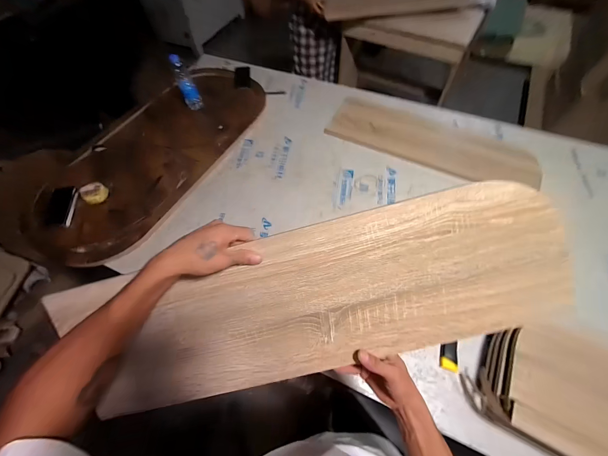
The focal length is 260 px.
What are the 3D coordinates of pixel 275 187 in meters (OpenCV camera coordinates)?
(-0.105, -0.149, 0.959)

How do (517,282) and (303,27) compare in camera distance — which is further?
(303,27)

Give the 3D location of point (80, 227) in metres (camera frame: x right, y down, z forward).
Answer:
(-0.747, -0.001, 0.872)

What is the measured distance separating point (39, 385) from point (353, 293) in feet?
1.238

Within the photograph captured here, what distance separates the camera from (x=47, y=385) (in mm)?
272

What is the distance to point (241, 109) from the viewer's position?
1.128m

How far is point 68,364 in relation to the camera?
0.936ft

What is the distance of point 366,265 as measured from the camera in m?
0.392

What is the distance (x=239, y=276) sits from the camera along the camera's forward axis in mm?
400

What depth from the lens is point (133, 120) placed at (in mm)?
1090

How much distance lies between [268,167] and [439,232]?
0.747 metres

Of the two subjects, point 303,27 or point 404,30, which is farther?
point 303,27

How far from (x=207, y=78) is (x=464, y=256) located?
4.242 feet

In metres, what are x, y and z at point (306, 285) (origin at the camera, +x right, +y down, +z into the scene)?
(0.004, 0.088, 0.401)

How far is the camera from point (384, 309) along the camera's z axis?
0.404m

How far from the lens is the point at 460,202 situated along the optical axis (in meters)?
0.371

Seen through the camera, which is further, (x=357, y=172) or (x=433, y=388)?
(x=357, y=172)

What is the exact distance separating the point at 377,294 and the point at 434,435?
225mm

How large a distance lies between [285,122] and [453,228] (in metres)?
0.905

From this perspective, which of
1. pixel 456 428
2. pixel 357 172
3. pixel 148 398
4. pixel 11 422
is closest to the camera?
pixel 11 422

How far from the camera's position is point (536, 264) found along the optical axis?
1.252 feet

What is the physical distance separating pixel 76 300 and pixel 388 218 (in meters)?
0.504

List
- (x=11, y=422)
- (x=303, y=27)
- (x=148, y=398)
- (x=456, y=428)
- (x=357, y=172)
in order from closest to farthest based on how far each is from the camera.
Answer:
(x=11, y=422), (x=148, y=398), (x=456, y=428), (x=357, y=172), (x=303, y=27)
